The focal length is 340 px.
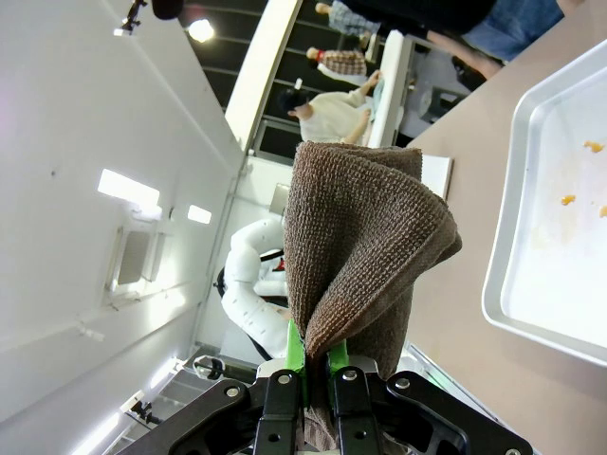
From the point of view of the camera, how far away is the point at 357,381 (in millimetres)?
96

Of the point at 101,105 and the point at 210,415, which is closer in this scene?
the point at 210,415

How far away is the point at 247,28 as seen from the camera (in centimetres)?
553.4

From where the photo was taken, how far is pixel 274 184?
619.0cm

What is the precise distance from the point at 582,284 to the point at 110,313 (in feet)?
10.968

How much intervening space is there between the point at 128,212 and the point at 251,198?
3476 millimetres

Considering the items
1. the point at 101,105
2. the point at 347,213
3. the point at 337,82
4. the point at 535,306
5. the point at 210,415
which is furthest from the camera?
the point at 337,82

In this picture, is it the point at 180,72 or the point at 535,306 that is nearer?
the point at 535,306

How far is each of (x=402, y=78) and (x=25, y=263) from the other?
2.582 metres

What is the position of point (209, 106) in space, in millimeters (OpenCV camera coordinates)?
(-1139, -1525, 3873)

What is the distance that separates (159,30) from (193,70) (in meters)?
0.868

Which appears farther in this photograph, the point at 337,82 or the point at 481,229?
the point at 337,82

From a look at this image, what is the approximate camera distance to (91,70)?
1.728m

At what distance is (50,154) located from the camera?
1.640 metres

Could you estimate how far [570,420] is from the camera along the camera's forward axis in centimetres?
23.8

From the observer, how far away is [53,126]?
1.586 meters

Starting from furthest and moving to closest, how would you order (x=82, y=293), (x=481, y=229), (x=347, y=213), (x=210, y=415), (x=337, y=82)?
(x=337, y=82) → (x=82, y=293) → (x=481, y=229) → (x=347, y=213) → (x=210, y=415)

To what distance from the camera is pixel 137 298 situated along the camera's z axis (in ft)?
10.964

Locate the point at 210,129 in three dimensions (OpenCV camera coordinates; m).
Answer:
(-1.191, -1.322, 4.158)

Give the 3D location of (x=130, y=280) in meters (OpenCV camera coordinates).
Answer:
(-1.704, 0.453, 3.100)

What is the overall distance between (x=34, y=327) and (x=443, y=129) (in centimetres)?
250.7

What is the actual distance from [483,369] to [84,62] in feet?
7.726

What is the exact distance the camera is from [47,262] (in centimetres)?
183.4
